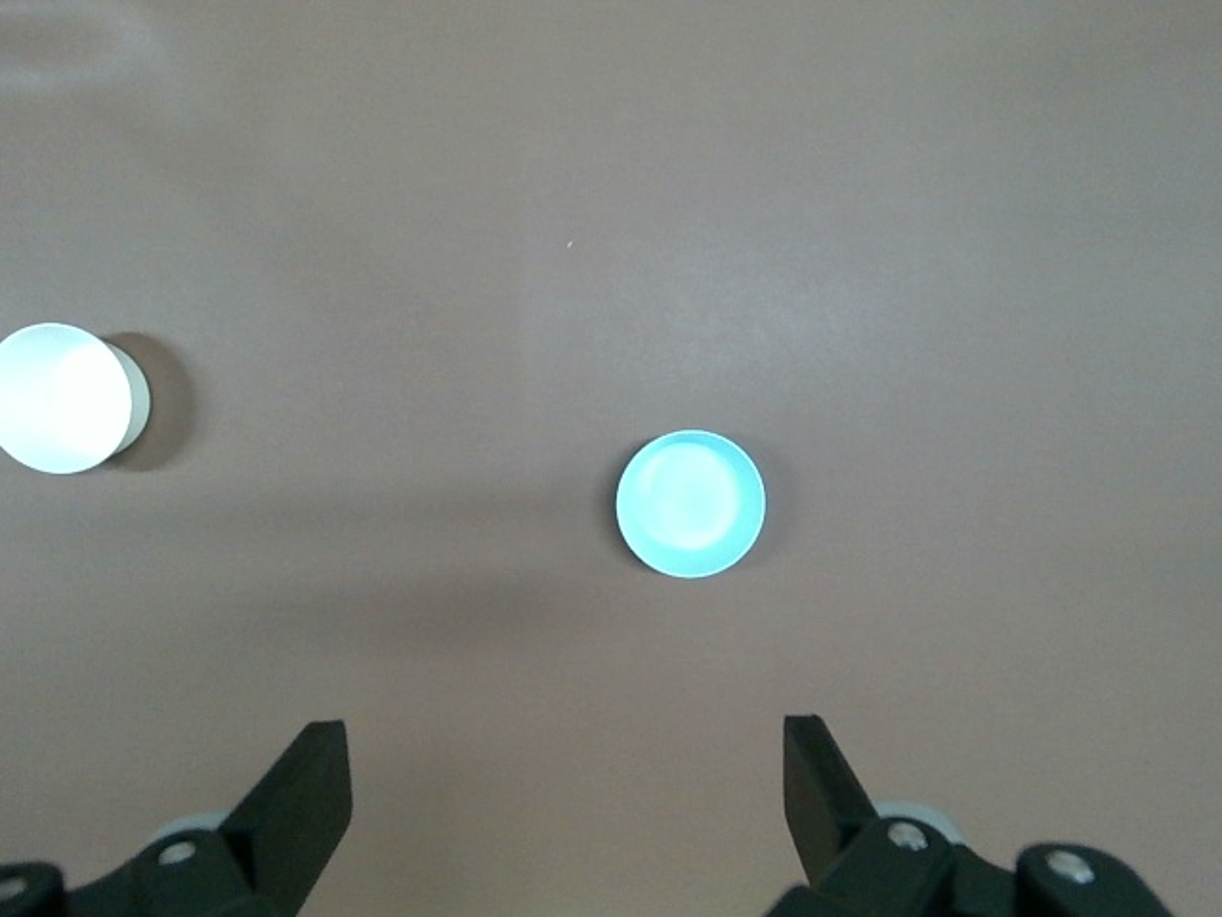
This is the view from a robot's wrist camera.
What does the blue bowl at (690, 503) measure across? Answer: about 12.5 centimetres
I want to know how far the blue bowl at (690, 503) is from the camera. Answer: about 63.5 centimetres
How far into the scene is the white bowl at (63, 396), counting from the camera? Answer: about 61.0 centimetres
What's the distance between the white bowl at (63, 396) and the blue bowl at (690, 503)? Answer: about 53.2 centimetres
